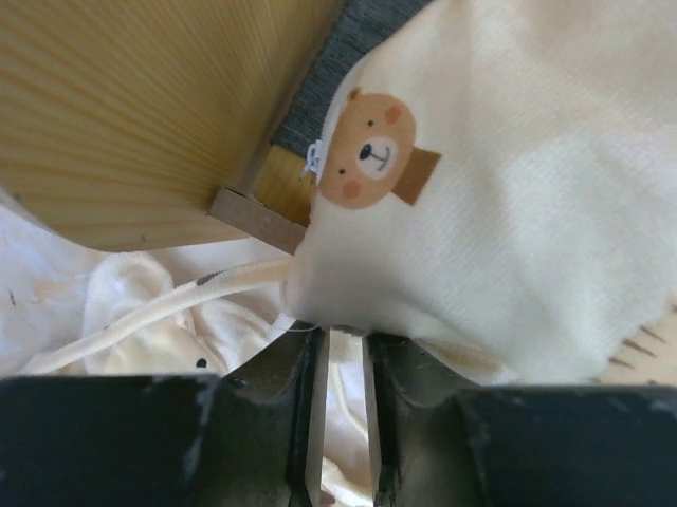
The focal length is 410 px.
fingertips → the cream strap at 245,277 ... 3.9 cm
